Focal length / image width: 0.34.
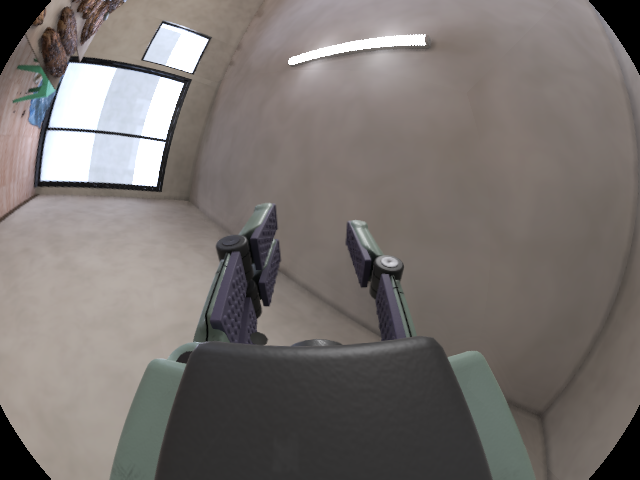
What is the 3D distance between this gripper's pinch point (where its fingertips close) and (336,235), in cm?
110.1

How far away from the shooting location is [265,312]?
39.89 inches

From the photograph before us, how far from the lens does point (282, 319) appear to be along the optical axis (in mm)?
1000

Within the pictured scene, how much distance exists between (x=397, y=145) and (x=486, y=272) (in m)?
0.742

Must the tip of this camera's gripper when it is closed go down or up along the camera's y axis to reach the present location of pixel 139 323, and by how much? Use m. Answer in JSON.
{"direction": "down", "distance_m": 0.327}

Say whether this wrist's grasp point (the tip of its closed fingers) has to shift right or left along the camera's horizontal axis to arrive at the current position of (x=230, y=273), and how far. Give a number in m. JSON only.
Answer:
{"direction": "left", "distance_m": 0.027}

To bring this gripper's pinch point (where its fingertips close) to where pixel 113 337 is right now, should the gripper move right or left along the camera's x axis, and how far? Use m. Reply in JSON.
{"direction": "left", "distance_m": 0.744}

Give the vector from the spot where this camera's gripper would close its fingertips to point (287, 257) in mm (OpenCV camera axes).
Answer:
(-220, 117, 1350)

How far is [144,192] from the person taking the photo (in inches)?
90.90

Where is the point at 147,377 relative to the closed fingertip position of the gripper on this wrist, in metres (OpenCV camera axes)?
(-0.034, 0.027, -0.102)

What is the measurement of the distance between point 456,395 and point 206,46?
392.2 centimetres

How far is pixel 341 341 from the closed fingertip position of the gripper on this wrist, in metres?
0.953

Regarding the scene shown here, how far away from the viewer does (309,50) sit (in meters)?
1.351

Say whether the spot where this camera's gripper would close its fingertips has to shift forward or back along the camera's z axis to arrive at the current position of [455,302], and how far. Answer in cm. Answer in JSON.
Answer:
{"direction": "forward", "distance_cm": 68.9}

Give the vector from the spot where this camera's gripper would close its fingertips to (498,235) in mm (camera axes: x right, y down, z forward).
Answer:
(761, -23, 570)

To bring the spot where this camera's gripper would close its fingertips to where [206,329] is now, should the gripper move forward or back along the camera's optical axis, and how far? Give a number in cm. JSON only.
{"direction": "back", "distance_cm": 7.9}

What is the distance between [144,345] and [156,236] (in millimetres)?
1168

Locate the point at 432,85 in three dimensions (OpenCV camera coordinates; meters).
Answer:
(0.588, -0.808, 0.825)

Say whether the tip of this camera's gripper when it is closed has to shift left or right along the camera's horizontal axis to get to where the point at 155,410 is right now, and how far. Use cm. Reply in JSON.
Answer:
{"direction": "left", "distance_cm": 2.8}

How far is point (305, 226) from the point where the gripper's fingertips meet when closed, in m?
1.249
